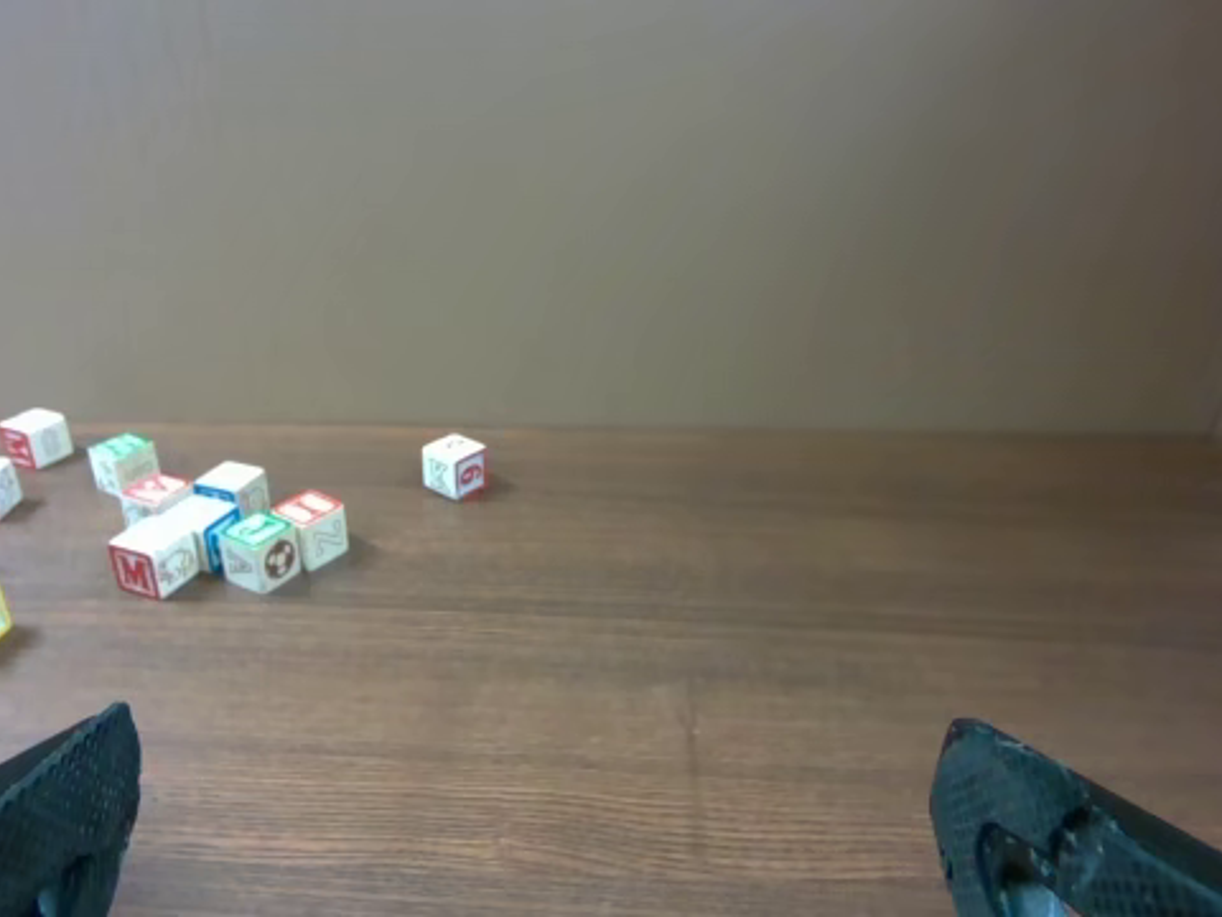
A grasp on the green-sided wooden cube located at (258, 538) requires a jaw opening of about thirty-eight millimetres.
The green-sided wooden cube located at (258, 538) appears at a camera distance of four hundred twenty-nine millimetres.
